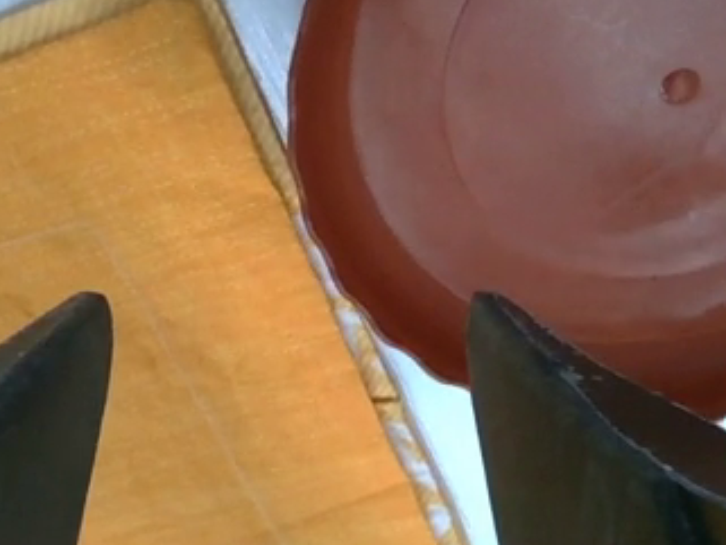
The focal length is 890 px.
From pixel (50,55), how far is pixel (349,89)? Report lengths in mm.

65 millimeters.

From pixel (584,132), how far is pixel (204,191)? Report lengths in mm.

89 millimeters.

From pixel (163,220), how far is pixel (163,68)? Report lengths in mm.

42 millimeters.

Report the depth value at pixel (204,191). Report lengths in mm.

208 millimeters.

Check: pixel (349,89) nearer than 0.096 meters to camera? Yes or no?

No.

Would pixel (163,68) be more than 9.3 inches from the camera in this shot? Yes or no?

No.

